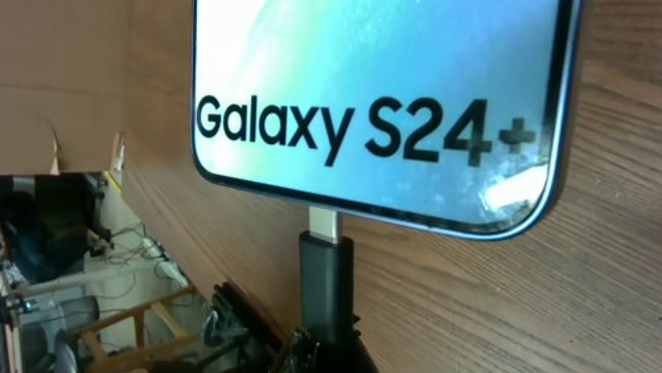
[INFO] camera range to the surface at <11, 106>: 66.6 centimetres
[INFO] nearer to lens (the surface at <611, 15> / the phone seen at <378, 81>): the phone seen at <378, 81>
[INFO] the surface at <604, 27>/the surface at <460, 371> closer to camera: the surface at <604, 27>
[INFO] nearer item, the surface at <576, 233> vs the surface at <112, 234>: the surface at <576, 233>
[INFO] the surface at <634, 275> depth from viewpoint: 24.5 centimetres
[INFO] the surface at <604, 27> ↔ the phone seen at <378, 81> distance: 24.9 centimetres
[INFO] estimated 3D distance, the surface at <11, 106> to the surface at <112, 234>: 246.2 centimetres
